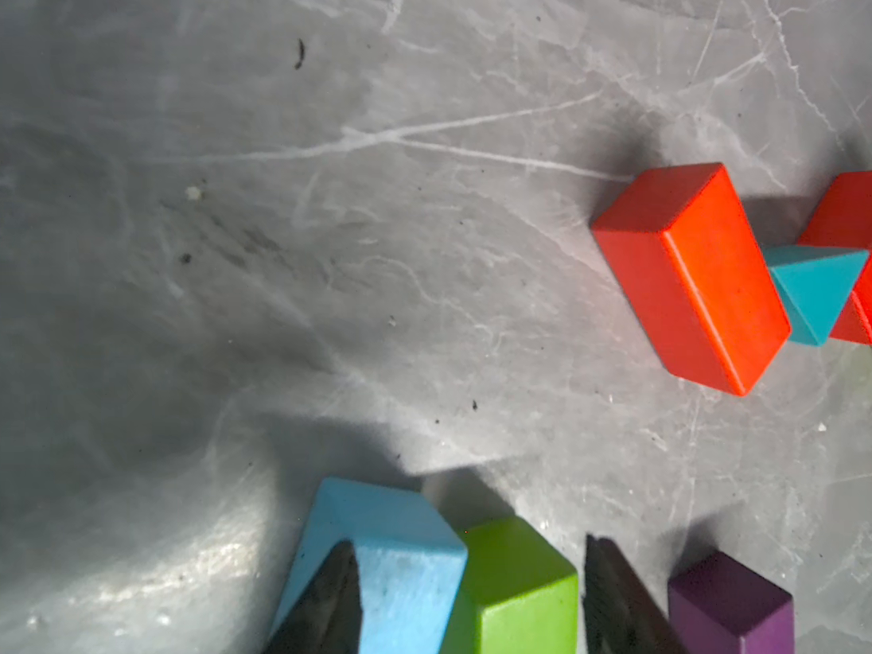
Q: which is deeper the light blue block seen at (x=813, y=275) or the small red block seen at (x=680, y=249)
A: light blue block
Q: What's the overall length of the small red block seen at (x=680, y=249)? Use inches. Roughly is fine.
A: 3
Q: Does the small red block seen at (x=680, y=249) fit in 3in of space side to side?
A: yep
